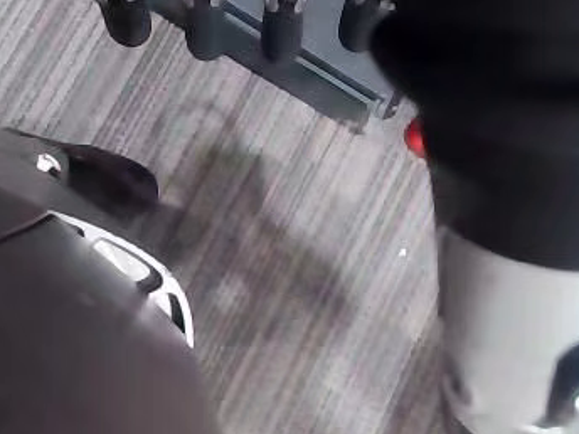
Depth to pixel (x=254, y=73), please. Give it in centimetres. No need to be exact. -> About 57 centimetres.
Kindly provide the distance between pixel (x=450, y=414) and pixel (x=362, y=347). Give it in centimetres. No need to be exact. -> About 52 centimetres.
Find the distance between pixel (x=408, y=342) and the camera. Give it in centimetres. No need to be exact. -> About 64 centimetres.
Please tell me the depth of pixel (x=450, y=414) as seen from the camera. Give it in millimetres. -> About 116 millimetres.
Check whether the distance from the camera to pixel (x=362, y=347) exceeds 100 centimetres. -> No.
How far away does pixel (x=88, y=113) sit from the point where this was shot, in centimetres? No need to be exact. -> About 53 centimetres.
